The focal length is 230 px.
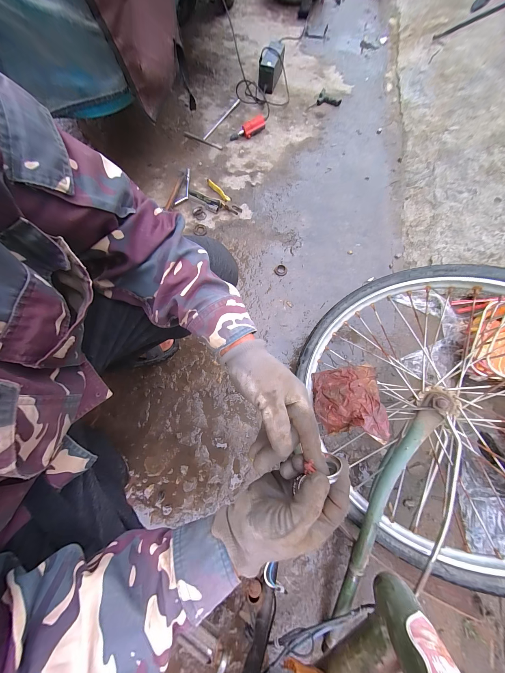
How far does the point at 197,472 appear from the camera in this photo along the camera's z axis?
1.937ft

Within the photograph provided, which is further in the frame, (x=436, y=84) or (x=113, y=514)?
(x=436, y=84)

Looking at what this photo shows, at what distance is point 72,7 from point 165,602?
0.84 m

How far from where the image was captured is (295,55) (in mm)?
1002

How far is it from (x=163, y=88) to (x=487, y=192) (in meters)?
0.97

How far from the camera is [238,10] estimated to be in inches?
40.42

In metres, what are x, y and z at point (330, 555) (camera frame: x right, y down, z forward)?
(0.180, 0.505, 0.536)

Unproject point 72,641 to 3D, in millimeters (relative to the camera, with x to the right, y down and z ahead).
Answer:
(-157, 266, 202)

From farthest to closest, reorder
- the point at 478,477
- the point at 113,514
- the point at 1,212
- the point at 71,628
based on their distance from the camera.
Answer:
the point at 478,477, the point at 113,514, the point at 71,628, the point at 1,212

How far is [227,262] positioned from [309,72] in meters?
1.15

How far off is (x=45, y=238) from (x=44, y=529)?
34.6 centimetres

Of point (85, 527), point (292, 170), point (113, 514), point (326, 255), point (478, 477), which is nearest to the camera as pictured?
point (85, 527)

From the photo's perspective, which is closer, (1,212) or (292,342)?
(1,212)

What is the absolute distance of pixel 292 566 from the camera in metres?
0.53

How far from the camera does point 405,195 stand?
81.2cm

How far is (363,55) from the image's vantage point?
39.21 inches

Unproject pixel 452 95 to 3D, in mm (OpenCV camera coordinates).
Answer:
(734, -885, 851)

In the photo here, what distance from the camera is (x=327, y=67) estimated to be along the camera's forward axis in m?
0.96

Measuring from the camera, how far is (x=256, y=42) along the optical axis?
0.98 m

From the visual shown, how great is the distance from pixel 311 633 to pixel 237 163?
1272mm

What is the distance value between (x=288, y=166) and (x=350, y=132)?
11.41 inches

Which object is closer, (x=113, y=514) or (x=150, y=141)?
(x=113, y=514)

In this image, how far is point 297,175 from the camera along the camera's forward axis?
0.87 meters
